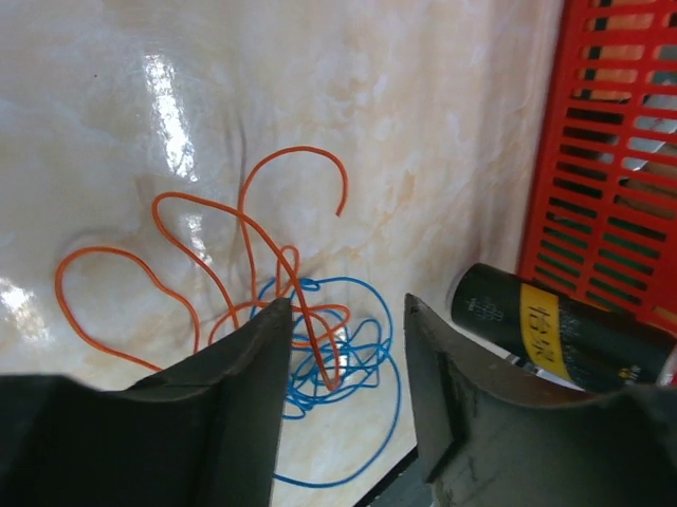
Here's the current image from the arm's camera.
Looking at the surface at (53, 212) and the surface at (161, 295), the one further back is the surface at (161, 295).
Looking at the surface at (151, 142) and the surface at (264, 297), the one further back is the surface at (264, 297).
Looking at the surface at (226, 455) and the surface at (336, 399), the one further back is the surface at (336, 399).
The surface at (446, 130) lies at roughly 258mm from the camera.
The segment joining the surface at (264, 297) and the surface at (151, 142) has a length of 90mm.
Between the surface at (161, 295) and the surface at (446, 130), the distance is 191mm.
